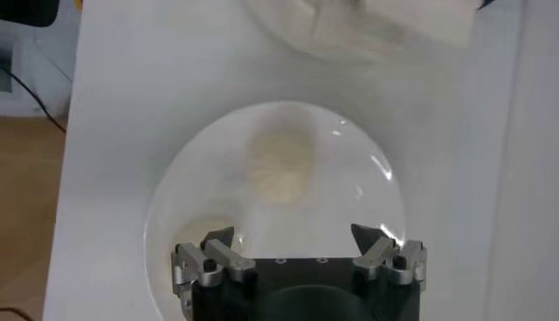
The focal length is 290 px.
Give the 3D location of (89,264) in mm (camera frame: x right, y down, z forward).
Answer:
(-199, 103, 295)

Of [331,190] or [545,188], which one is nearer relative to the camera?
[331,190]

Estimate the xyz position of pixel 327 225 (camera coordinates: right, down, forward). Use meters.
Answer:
(0.057, 0.075, 0.362)

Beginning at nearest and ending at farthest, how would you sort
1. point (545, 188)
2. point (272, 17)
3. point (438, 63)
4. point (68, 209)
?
point (68, 209)
point (272, 17)
point (438, 63)
point (545, 188)

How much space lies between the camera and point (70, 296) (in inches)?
11.48

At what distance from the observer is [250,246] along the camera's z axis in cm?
33.7

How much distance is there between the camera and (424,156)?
40.4 cm

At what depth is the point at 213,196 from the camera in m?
0.320

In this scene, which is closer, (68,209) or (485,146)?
(68,209)

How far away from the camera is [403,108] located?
39.3 cm

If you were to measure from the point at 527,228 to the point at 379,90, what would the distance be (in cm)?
33.7

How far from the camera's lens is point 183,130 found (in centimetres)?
31.6

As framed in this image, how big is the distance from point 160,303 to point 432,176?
385 millimetres

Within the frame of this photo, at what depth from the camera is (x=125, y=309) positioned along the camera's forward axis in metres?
0.305

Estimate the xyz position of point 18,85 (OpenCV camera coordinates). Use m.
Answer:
(-0.642, -0.197, 0.696)

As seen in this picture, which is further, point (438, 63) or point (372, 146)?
point (438, 63)

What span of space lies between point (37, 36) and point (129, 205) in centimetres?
67.9

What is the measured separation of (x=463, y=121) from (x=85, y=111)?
485 mm

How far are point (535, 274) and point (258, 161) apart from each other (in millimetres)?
490

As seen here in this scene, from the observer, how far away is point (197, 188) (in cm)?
31.3

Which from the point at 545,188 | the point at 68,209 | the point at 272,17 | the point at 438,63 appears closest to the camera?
the point at 68,209

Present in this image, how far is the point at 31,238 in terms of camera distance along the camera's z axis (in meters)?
0.928

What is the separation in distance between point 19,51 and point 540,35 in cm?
106.4
